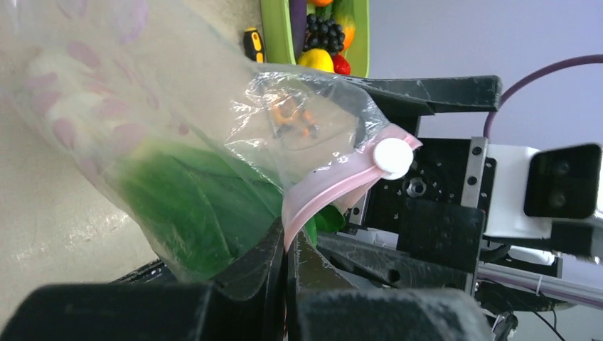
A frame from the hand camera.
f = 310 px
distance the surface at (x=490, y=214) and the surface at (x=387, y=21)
Looks like 27.7 inches.
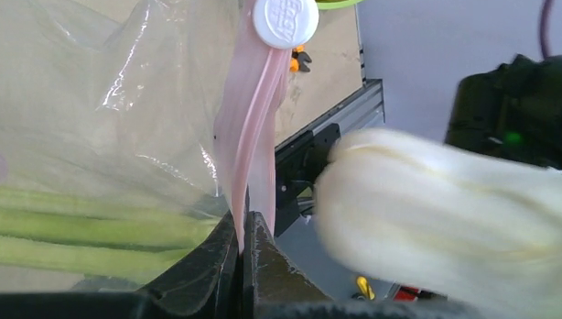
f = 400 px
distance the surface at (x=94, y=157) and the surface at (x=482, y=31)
Looks like 26.1 inches.
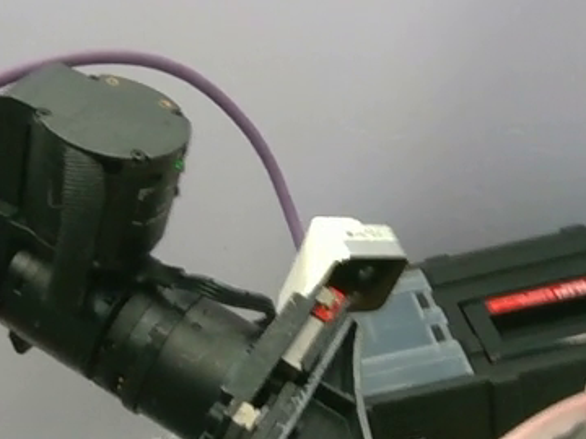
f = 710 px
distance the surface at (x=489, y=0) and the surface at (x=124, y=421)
Looks like 21.8 inches.
